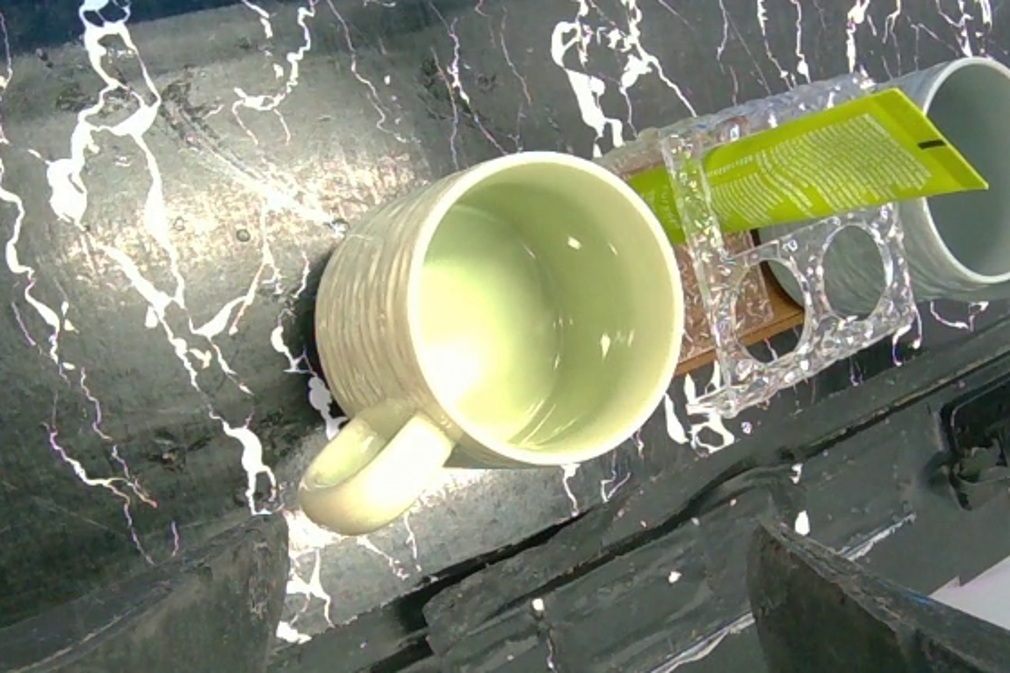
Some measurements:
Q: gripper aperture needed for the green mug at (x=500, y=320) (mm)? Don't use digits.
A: Eighty-one millimetres.
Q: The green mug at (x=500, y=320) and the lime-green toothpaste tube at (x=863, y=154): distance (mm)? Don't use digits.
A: One hundred thirty-seven millimetres.
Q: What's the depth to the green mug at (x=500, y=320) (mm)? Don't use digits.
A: Two hundred ninety-nine millimetres.
